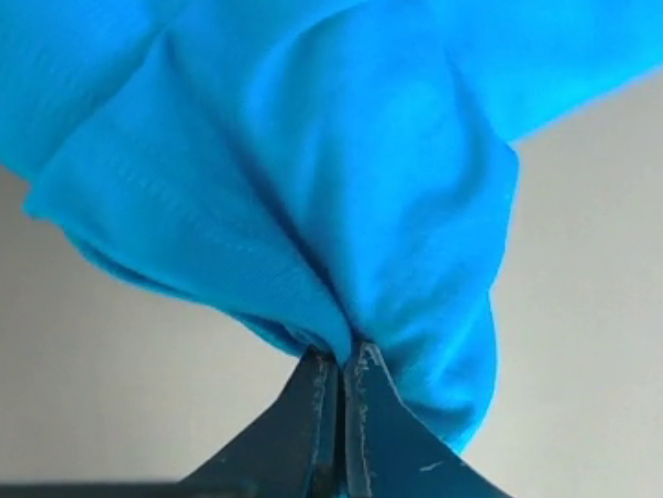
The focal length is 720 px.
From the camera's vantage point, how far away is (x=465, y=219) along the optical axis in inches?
5.69

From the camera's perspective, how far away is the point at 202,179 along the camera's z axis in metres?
0.150

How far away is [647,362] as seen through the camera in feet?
0.801

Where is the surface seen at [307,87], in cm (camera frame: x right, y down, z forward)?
(-0.5, -3.2, 14.2)

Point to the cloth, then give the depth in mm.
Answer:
(349, 103), 139 mm

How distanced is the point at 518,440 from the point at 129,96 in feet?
0.581

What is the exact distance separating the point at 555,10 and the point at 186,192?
9.0cm

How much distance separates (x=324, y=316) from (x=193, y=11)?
6.7cm

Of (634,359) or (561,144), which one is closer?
(561,144)

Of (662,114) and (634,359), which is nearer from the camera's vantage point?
(662,114)

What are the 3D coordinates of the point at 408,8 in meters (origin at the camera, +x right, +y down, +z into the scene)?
(0.016, -0.049, 0.146)

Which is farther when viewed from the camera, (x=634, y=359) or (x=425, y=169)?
(x=634, y=359)

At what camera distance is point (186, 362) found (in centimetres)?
19.9

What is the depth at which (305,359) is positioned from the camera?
134 millimetres

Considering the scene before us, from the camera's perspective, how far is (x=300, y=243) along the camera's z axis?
0.475 feet

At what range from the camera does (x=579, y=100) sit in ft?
0.573

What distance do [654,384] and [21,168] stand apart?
21.5 centimetres

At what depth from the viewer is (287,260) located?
0.475 ft
